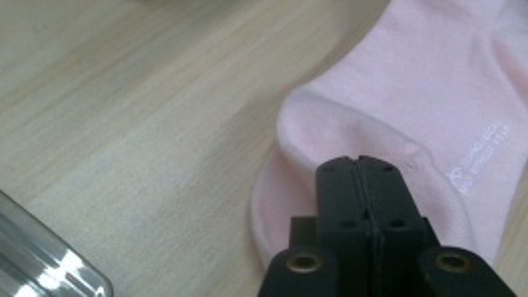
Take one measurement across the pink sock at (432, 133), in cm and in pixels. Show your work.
Real size ≈ 8.3 cm
Endpoints: (321, 74), (518, 179)
Apparent size = sqrt((518 - 321)^2 + (179 - 74)^2) = 223 px
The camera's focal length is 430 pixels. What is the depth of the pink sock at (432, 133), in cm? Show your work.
Depth = focal length * real size / apparent size = 430 * 8.3 / 223 = 16.0 cm
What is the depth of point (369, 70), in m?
0.167
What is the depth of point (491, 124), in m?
0.167
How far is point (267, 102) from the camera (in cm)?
15.6
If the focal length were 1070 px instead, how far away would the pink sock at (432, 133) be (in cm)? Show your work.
Depth = focal length * real size / apparent size = 1070 * 8.3 / 223 = 39.8 cm
